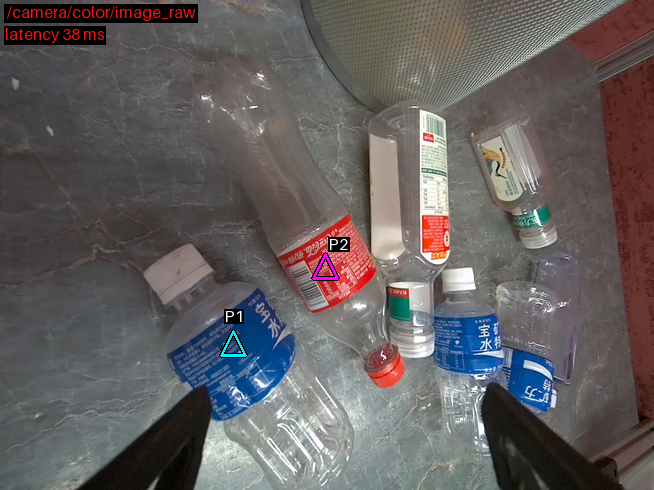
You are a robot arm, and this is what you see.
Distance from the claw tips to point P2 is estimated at 10 cm.
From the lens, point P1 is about 15 cm away.
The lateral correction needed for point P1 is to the left.
